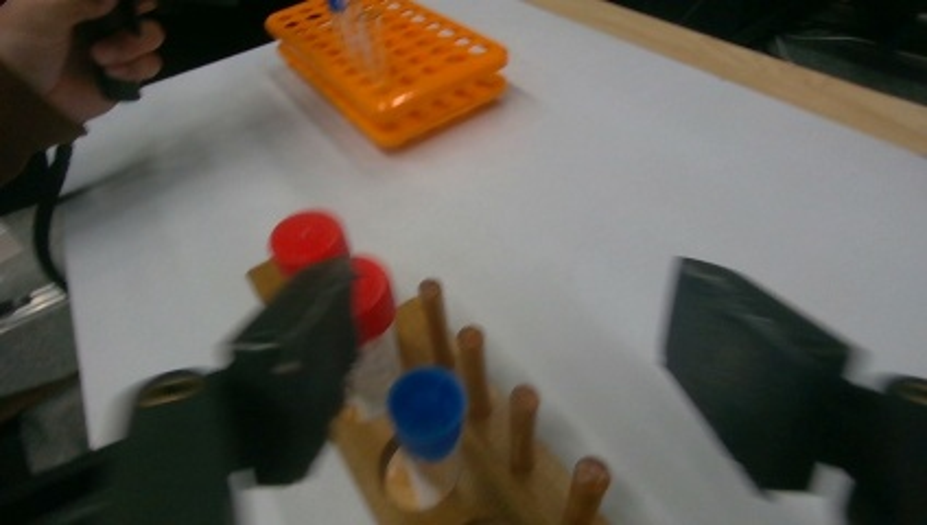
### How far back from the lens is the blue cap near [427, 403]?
About 9.9 cm.

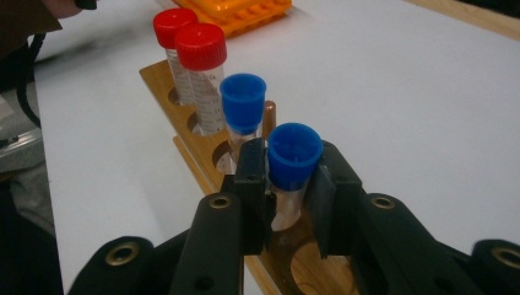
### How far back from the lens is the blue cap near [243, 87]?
About 8.1 cm.

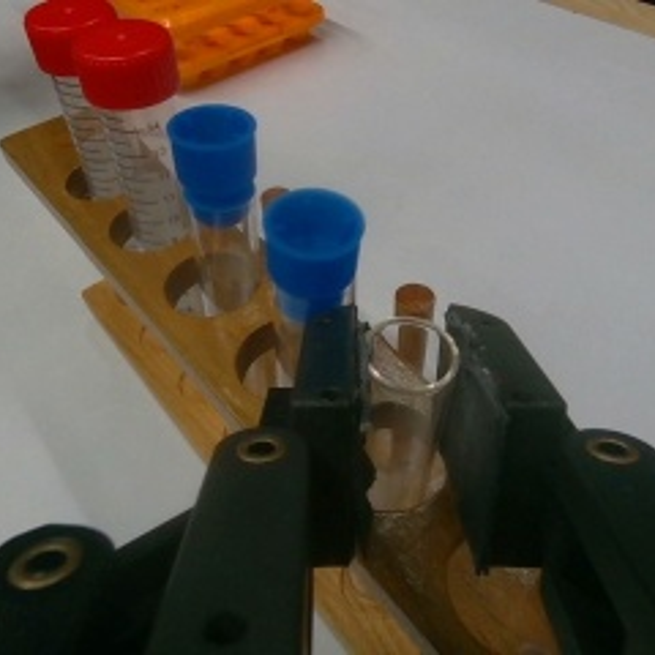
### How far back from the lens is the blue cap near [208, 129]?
About 11.1 cm.

